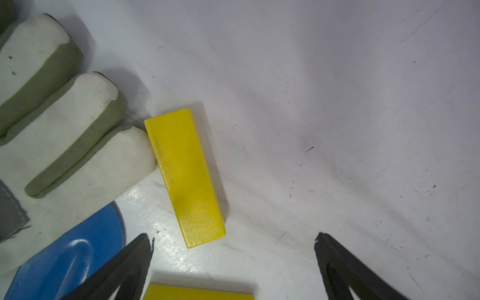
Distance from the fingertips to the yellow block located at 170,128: 3.1 inches.
